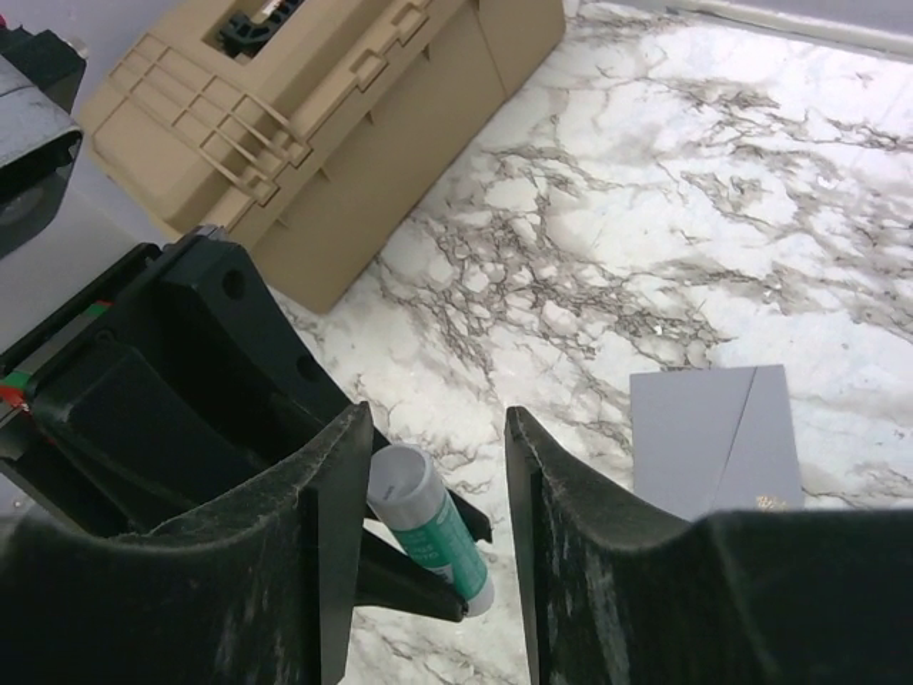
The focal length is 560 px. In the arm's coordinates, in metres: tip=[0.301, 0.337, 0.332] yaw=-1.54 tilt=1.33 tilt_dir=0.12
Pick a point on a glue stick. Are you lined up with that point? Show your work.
Glue stick: pixel (410, 498)
Spot straight below the gripper: (600, 540)
Offset right in the image: about -0.010 m
Offset up in the image: about -0.019 m, ignoring height (the point only appears above the landing spot because of the viewpoint)
Image right, in the arm's axes = (cos(yaw), sin(yaw)) = (cos(-1.54), sin(-1.54)) = (0.031, -1.000)
Image up, in the arm's axes = (-sin(yaw), cos(yaw)) = (1.000, 0.031)
Move = offset right * image right + offset up * image up = -0.010 * (0.031, -1.000) + (-0.019) * (1.000, 0.031) = (-0.019, 0.009) m
Goal = tip + move = (0.301, 0.337) + (-0.019, 0.009) = (0.282, 0.346) m
Length of the move = sqrt((-0.019)^2 + 0.009^2) = 0.021 m
Lined up (within 0.02 m)? 0.021 >= 0.02, so no
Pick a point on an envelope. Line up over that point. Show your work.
Envelope: pixel (715, 438)
Spot straight below the gripper: (600, 540)
Offset right in the image: about 0.092 m
Offset up in the image: about 0.067 m
Image right, in the arm's axes = (cos(yaw), sin(yaw)) = (cos(-1.54), sin(-1.54)) = (0.031, -1.000)
Image up, in the arm's axes = (-sin(yaw), cos(yaw)) = (1.000, 0.031)
Move = offset right * image right + offset up * image up = 0.092 * (0.031, -1.000) + 0.067 * (1.000, 0.031) = (0.070, -0.090) m
Goal = tip + move = (0.301, 0.337) + (0.070, -0.090) = (0.371, 0.247) m
Length of the move = sqrt(0.070^2 + (-0.090)^2) = 0.114 m
Lined up before moving (within 0.02 m)? 0.114 >= 0.02, so no
